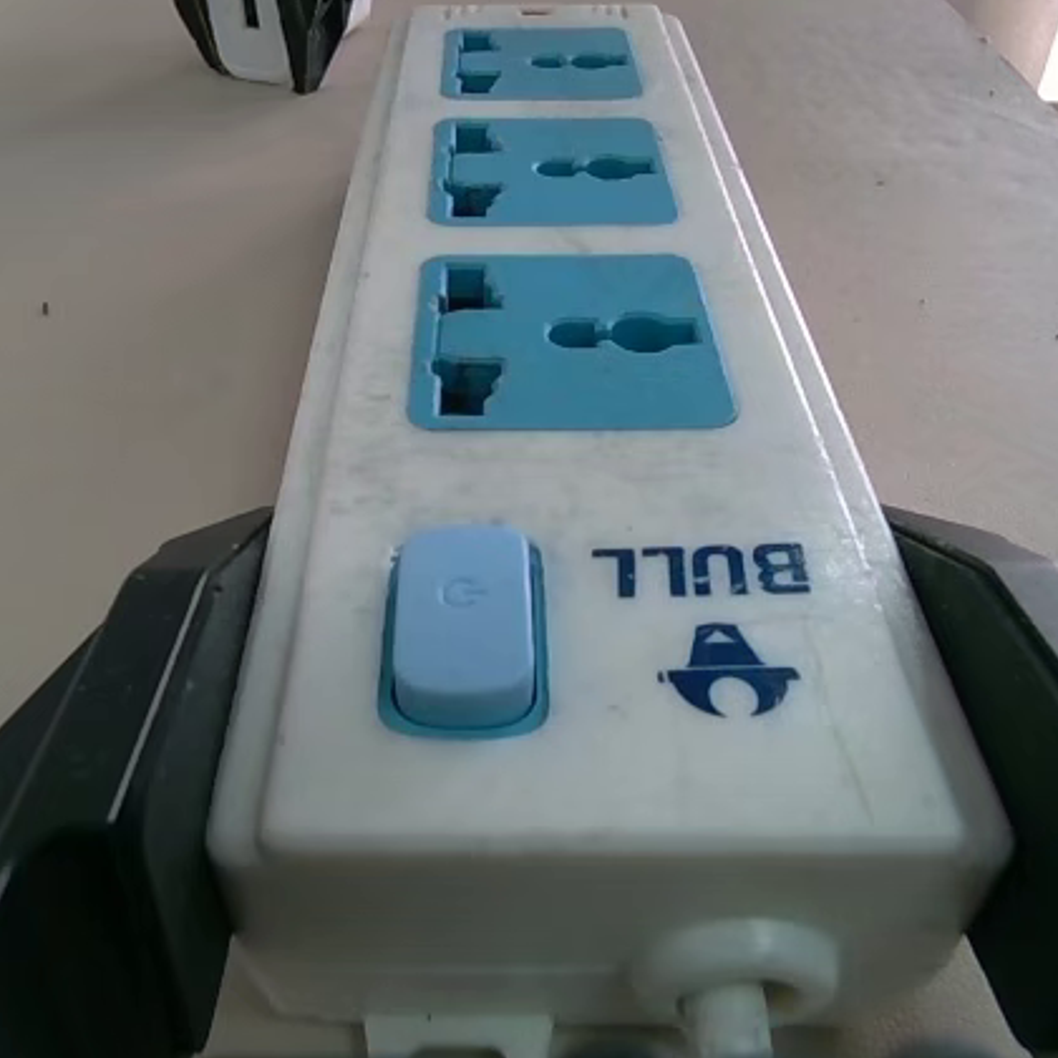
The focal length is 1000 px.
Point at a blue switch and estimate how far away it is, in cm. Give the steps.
Location: (459, 623)
Opposite edges: (384, 631), (545, 631)
Apparent span = 545 − 384 = 161 px
Real span ≈ 1.2 cm
Distance = focal length × real span ÷ apparent span = 1000 × 1.2 ÷ 161 = 7.5 cm
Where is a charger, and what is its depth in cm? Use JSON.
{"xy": [245, 18], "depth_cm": 23.8}
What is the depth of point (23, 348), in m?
0.163
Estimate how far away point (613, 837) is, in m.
0.066
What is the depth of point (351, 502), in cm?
8.8
